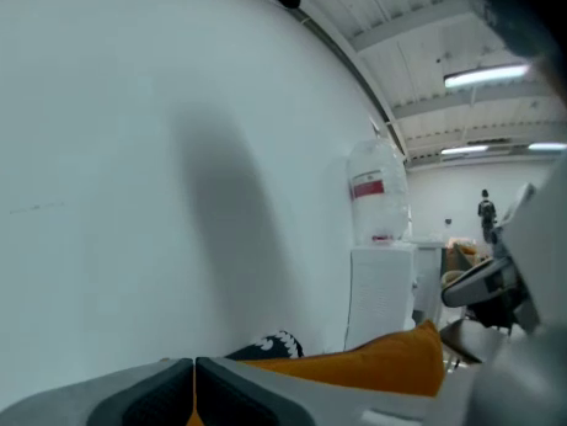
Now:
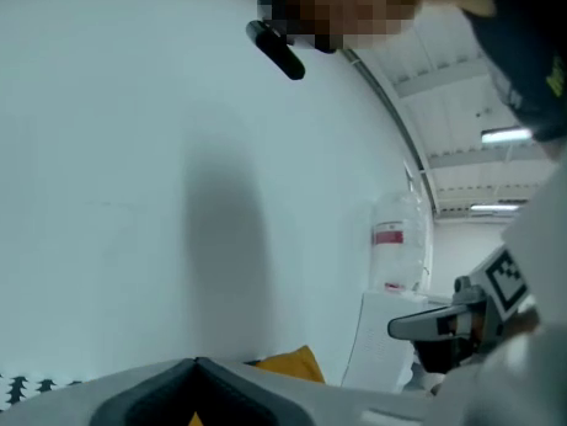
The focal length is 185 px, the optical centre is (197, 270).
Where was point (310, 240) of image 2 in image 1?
[285, 203]
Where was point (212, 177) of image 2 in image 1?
[152, 150]
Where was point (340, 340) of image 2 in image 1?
[335, 303]
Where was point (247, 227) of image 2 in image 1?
[208, 200]
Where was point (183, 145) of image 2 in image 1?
[112, 121]
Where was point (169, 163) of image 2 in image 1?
[96, 144]
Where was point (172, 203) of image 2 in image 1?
[109, 191]
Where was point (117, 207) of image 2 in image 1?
[44, 211]
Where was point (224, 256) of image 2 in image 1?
[186, 240]
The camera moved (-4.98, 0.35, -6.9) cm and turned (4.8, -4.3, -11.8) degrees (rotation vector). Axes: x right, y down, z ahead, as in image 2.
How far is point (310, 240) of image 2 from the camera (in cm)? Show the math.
Same point in image 1: (285, 203)
Lens distortion: too large to triangulate
Depth ≈ 54.9 cm
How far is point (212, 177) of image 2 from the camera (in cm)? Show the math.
Same point in image 1: (152, 150)
Lens distortion: too large to triangulate
Depth ≈ 41.1 cm
